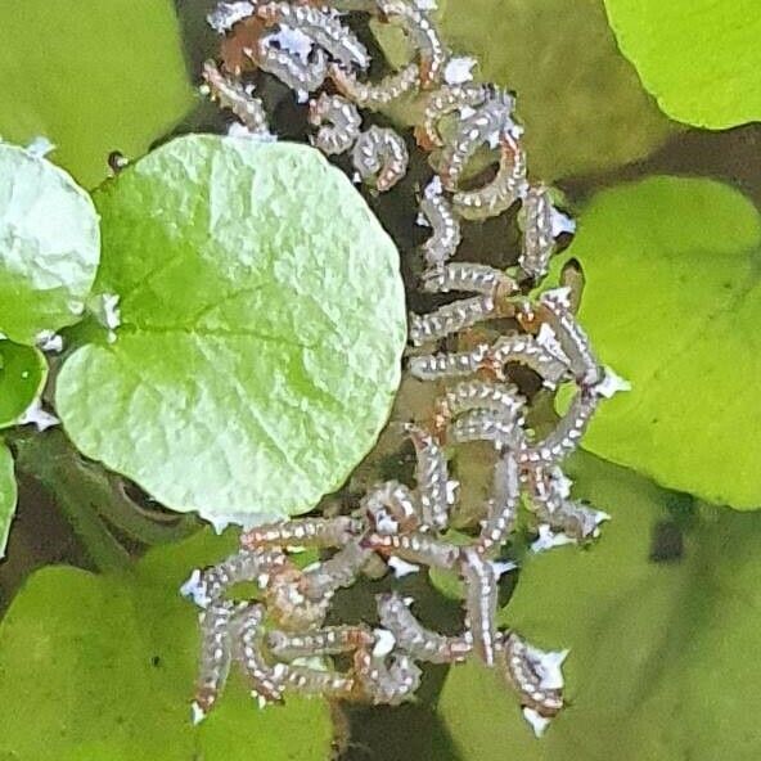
**what depth is the brown larva segment near (302,534) at
Round it.**
4 inches

**Give me the range from the camera to the watercress leaf near (238,328).
a) 8 inches
b) 4 inches
c) 2 inches
d) 5 inches**
b)

